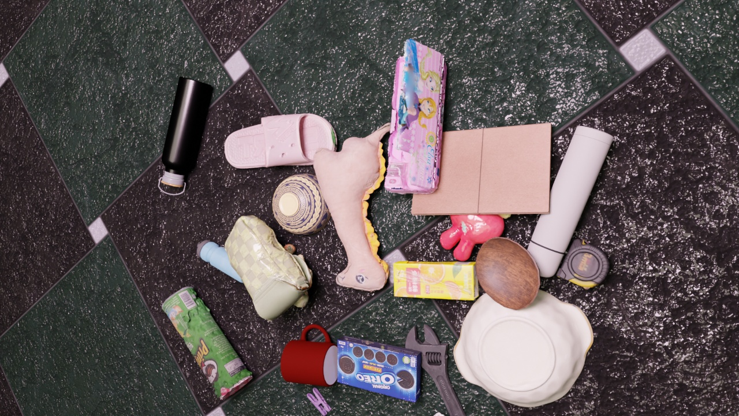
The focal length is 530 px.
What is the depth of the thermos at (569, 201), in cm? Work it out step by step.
Opposite edges: (600, 130), (540, 274)
Physical span across the line of sight ~ 22.9 cm
Span in pixels = sqrt((600 - 540)**2 + (274 - 130)**2) = 156 px
Distance = focal length * physical span / span in pixels = 530 * 22.9 / 156 = 77.8 cm
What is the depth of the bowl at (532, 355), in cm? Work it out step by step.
Opposite edges: (453, 347), (589, 347)
Physical span across the line of sight ~ 20.7 cm
Span in pixels = 589 - 453 = 136 px
Distance = focal length * physical span / span in pixels = 530 * 20.7 / 136 = 80.7 cm
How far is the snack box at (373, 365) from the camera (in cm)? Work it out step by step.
Opposite edges: (338, 358), (420, 378)
Physical span across the line of sight ~ 14.5 cm
Span in pixels = sqrt((420 - 338)**2 + (378 - 358)**2) = 84 px
Distance = focal length * physical span / span in pixels = 530 * 14.5 / 84 = 91.5 cm
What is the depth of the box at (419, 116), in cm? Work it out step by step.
Opposite edges: (424, 44), (412, 193)
Physical span across the line of sight ~ 23.4 cm
Span in pixels = sqrt((424 - 412)**2 + (193 - 44)**2) = 149 px
Distance = focal length * physical span / span in pixels = 530 * 23.4 / 149 = 83.2 cm
